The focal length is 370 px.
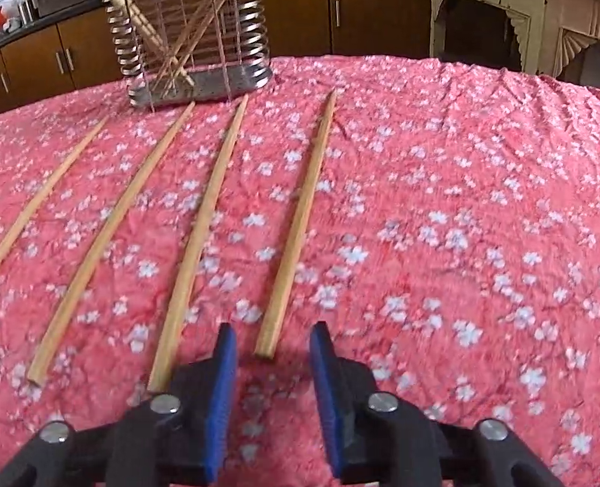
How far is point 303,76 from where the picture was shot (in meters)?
0.353

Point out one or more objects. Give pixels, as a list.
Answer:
- cream side table (575,16)

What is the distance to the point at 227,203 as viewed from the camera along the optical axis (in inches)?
7.77

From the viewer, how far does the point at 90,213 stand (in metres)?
0.199

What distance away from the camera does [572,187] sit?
202 millimetres

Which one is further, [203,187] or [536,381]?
[203,187]

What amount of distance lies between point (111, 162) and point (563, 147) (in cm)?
36.2

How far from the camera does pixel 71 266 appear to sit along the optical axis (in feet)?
0.541

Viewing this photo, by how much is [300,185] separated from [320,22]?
1307 millimetres

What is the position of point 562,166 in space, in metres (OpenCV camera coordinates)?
(0.200, -0.057, 0.222)

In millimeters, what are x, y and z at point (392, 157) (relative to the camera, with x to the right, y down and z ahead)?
(60, -55, 228)

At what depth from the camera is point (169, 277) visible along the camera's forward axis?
159mm

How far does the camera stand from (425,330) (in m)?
0.135

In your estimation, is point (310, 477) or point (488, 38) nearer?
point (310, 477)

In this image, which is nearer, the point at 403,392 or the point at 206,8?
the point at 403,392

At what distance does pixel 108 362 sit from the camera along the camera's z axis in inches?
4.95

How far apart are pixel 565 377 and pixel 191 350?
0.494 feet

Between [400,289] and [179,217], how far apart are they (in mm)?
119
